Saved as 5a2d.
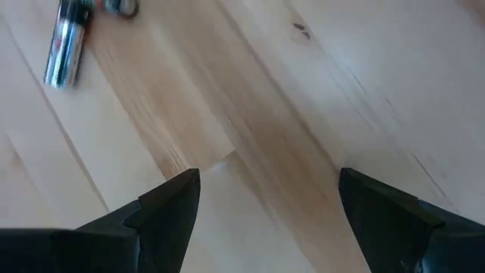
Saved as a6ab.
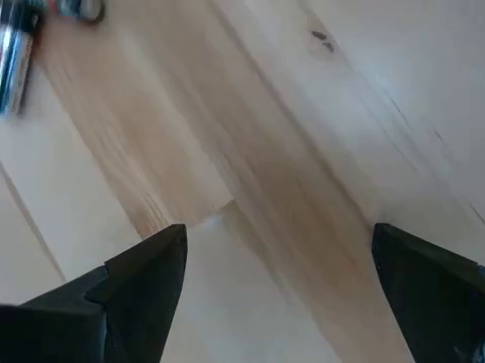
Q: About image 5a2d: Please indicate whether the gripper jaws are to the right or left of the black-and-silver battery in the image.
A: Right
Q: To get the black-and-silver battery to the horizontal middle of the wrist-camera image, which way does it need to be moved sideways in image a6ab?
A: Right
